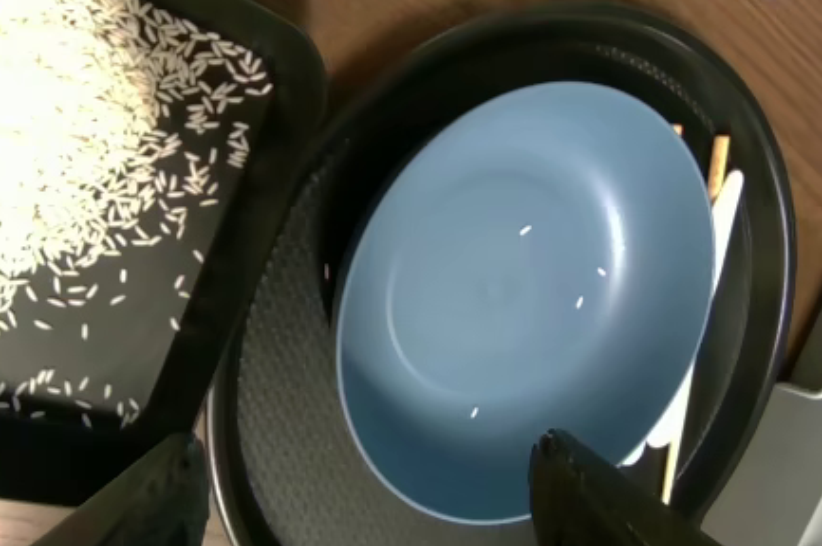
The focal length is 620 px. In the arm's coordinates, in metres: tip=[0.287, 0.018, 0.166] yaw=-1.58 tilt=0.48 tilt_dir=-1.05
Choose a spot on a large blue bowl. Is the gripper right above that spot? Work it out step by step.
Large blue bowl: pixel (524, 294)
Spot straight below the gripper: (194, 242)
Gap right in the image ~ 0.164 m
Gap up in the image ~ -0.040 m
Image right, in the arm's axes = (cos(yaw), sin(yaw)) = (cos(-1.58), sin(-1.58)) = (-0.009, -1.000)
Image up, in the arm's axes = (-sin(yaw), cos(yaw)) = (1.000, -0.009)
Move = gap right * image right + gap up * image up = 0.164 * (-0.009, -1.000) + (-0.040) * (1.000, -0.009) = (-0.041, -0.164) m
New position = tip + move = (0.287, 0.018) + (-0.041, -0.164) = (0.246, -0.146) m
Distance to move = sqrt((-0.041)**2 + (-0.164)**2) = 0.169 m
Lined up (within 0.02 m)? 0.169 >= 0.02, so no
